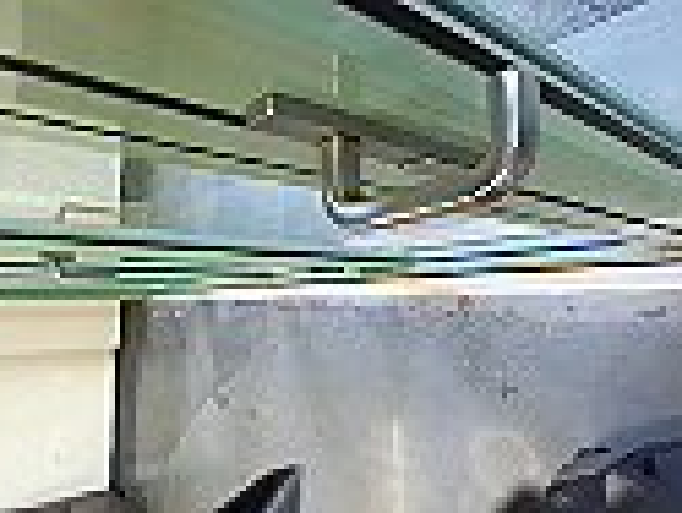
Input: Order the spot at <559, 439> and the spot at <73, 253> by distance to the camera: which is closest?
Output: The spot at <73, 253>.
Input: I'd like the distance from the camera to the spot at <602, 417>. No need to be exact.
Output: Around 1149mm.
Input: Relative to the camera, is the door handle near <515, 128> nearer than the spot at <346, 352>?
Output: Yes.
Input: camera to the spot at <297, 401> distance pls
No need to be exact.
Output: Around 2240mm.
